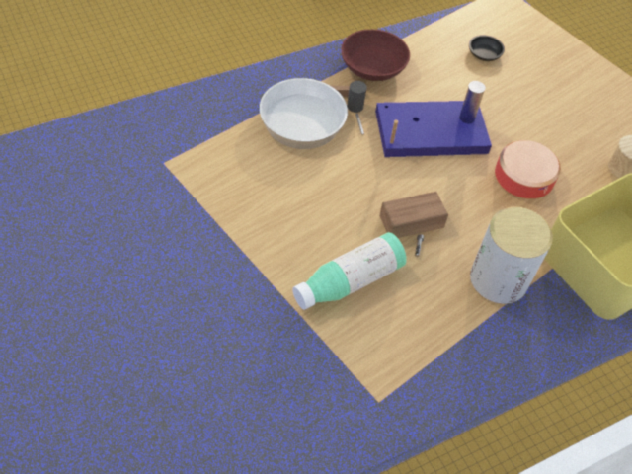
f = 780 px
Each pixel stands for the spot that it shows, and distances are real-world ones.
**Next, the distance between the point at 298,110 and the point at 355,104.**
85 mm

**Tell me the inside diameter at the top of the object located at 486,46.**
52 mm

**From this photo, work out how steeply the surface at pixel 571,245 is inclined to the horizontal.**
90 degrees

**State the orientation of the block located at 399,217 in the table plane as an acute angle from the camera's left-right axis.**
17 degrees

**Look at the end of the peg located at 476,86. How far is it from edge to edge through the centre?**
23 mm

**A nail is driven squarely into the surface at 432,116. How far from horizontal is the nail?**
90 degrees

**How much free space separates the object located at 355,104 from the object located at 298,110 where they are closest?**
11 mm

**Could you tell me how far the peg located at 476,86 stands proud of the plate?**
62 mm

